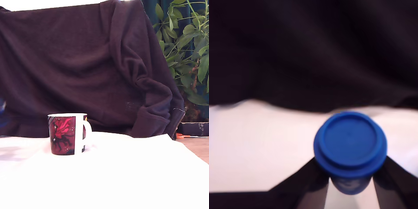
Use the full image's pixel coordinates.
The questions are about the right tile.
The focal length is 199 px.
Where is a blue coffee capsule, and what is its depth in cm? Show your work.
Position in the image: (350, 145)
Opposite edges: (328, 173), (374, 121)
Size in the image = √((374 - 328)² + (173 - 121)²) = 69 px
True size ≈ 3.1 cm
Distance = focal length · true size / size in the image = 199 · 3.1 / 69 = 8.9 cm
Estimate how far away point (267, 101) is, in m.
0.28
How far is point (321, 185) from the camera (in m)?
0.10
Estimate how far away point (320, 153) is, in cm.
8.5
